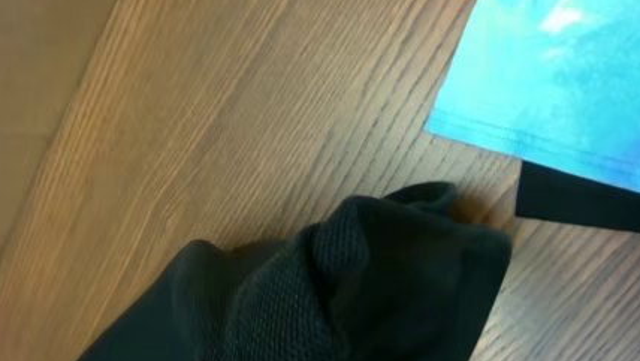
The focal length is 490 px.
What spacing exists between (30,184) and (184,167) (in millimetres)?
209

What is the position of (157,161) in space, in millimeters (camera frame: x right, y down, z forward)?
(-149, -18, 429)

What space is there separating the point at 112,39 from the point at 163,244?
20.4 centimetres

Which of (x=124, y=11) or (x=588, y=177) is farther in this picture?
(x=124, y=11)

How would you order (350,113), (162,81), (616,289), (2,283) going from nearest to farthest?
(616,289) < (350,113) < (162,81) < (2,283)

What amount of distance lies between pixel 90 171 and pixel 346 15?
0.946 ft

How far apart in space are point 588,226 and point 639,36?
0.367ft

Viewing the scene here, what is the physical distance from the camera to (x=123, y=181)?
0.443 meters

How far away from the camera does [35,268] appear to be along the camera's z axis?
49.1 centimetres

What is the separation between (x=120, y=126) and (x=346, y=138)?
22.5cm

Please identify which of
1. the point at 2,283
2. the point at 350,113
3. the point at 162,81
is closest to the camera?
the point at 350,113

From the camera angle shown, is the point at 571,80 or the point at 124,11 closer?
the point at 571,80

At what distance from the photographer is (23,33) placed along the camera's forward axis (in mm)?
383

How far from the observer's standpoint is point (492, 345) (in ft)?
1.086

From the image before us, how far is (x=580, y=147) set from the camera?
310mm

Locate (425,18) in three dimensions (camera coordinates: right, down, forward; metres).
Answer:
(0.071, -0.111, 0.344)

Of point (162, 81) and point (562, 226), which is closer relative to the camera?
point (562, 226)

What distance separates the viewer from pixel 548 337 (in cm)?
32.0

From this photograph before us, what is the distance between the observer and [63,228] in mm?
474

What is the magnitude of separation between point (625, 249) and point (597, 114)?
8.0 cm

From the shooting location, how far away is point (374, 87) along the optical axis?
35.7 centimetres

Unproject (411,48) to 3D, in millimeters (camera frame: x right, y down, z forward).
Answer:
(62, -91, 347)

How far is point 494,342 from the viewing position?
331 mm
